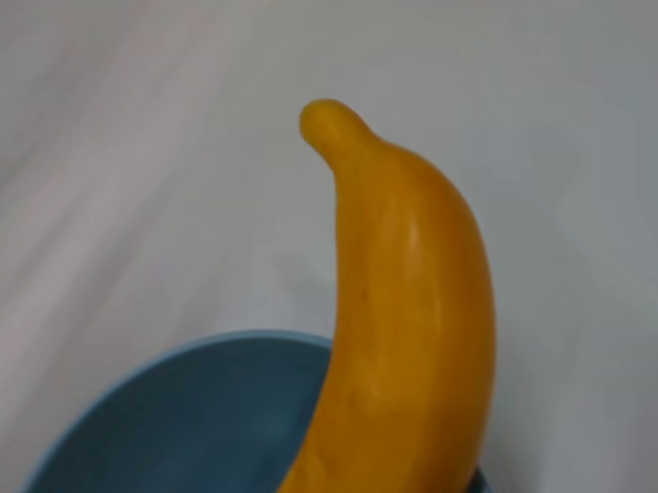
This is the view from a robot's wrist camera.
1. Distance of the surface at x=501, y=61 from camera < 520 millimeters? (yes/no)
yes
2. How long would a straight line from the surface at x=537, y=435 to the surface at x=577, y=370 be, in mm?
About 29 millimeters apart.
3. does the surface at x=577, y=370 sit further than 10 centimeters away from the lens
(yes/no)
yes
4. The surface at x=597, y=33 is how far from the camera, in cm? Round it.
I'd say 32 centimeters.
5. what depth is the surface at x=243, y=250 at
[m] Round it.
Somewhere near 0.31 meters.
